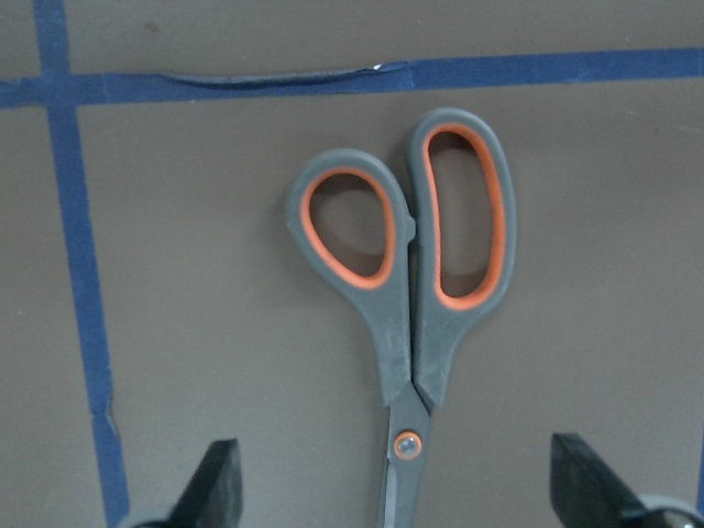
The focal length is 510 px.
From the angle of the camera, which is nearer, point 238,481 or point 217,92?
point 238,481

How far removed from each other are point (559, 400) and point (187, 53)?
0.185 metres

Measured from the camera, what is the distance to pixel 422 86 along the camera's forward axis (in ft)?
0.575

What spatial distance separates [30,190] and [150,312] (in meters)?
0.058

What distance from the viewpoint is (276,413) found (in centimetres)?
19.4

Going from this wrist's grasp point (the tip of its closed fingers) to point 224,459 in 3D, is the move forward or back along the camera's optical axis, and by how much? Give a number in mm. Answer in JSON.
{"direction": "back", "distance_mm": 27}

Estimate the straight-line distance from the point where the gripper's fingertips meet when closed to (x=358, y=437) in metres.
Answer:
0.040

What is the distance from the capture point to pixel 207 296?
0.185 metres

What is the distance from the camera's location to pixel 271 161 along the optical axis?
177 mm

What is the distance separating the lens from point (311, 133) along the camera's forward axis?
0.578ft

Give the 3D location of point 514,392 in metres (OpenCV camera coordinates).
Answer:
(0.062, 0.049, 0.197)

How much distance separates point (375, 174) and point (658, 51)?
0.352 feet

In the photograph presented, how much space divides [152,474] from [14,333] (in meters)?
0.073

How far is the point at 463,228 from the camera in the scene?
18.5cm

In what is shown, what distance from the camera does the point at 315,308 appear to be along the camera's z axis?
188mm

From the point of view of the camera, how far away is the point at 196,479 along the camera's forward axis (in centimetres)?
12.4

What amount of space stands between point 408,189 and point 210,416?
0.112 m

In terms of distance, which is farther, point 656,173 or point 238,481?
point 656,173

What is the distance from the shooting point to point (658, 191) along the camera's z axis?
0.186 meters

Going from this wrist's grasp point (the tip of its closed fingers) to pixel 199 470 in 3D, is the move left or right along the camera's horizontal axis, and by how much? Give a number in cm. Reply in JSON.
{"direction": "left", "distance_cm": 5.1}

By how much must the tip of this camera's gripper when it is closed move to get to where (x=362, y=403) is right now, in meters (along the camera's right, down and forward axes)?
(-0.009, -0.005, 0.035)

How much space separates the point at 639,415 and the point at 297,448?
13.5 centimetres

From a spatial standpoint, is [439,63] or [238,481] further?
[439,63]

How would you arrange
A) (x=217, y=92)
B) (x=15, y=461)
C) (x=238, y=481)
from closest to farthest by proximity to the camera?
(x=238, y=481) → (x=217, y=92) → (x=15, y=461)

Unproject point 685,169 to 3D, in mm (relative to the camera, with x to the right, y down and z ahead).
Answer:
(121, -35, 185)

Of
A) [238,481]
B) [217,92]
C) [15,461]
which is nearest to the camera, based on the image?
[238,481]

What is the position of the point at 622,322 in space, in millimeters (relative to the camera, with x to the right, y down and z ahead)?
(102, 22, 194)
